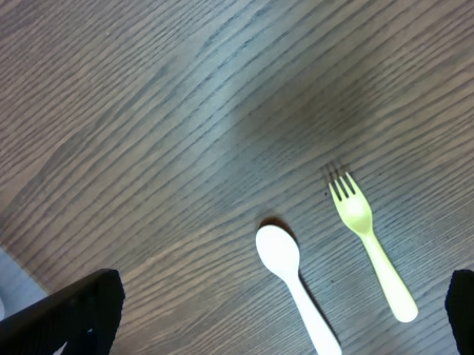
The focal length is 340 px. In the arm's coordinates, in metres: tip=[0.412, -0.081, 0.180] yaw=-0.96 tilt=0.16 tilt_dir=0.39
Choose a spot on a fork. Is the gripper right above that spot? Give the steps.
Fork: at (353, 208)
Where the gripper would land: (272, 145)
Gap right in the image ≈ 0.067 m
Gap up in the image ≈ -0.051 m
Image right, in the arm's axes = (cos(yaw), sin(yaw)) = (cos(-0.96), sin(-0.96)) = (0.574, -0.819)
Image up, in the arm's axes = (-sin(yaw), cos(yaw)) = (0.819, 0.574)
Move = gap right × image right + gap up × image up = 0.067 × (0.574, -0.819) + (-0.051) × (0.819, 0.574) = (-0.003, -0.084) m
Target = tip + move = (0.412, -0.081) + (-0.003, -0.084) = (0.409, -0.165) m
Distance to move = √((-0.003)² + (-0.084)²) = 0.084 m
Lined up (within 0.02 m)? 0.084 ≥ 0.02, so no
